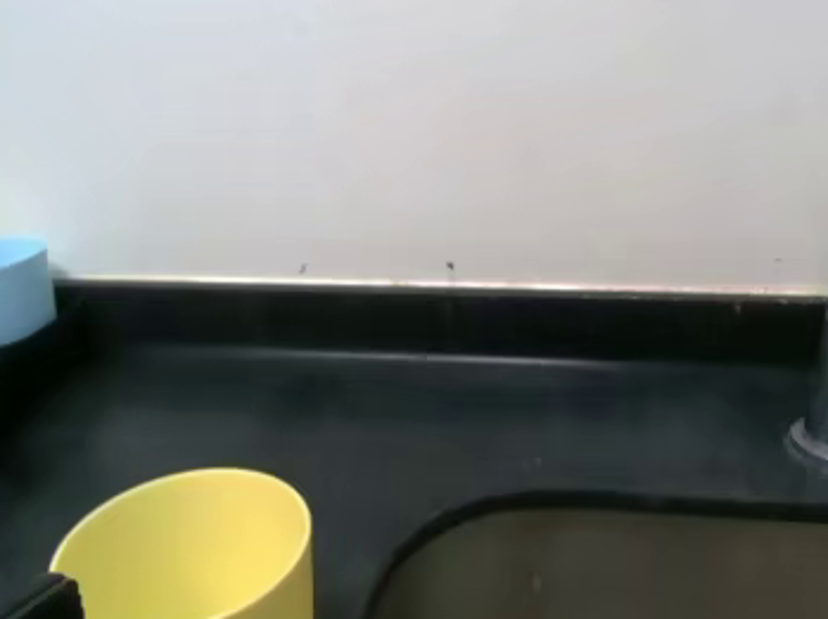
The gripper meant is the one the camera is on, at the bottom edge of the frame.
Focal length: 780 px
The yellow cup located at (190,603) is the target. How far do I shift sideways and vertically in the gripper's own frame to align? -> Left: 0.099 metres / down: 0.134 metres.
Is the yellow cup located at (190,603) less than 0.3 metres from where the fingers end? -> Yes.
